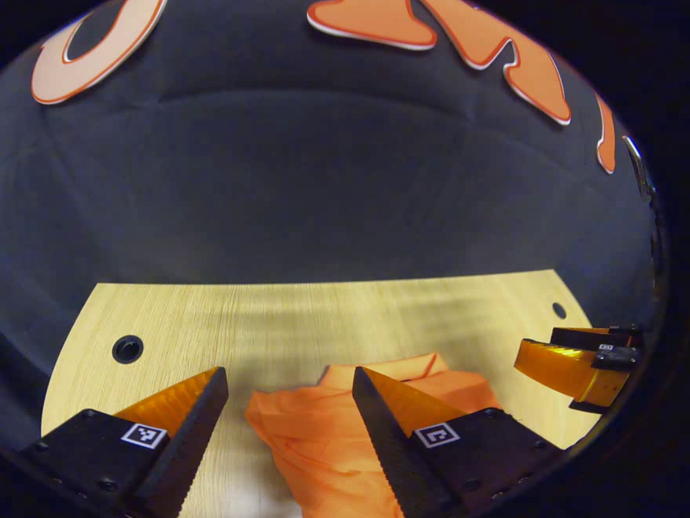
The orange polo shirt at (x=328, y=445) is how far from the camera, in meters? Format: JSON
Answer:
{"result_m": 0.199}
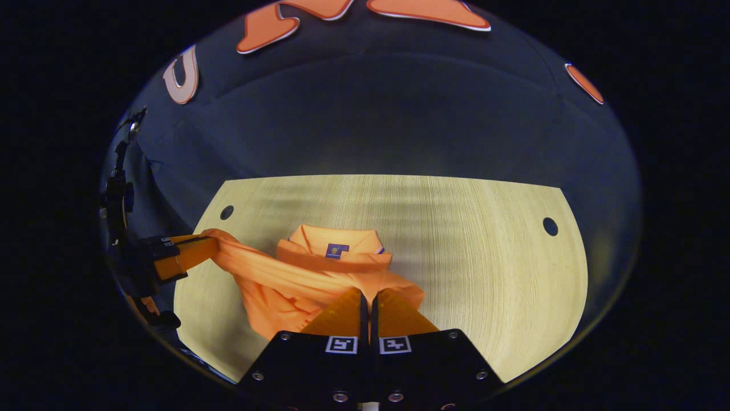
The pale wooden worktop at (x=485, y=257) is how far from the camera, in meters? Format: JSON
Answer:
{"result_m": 0.266}
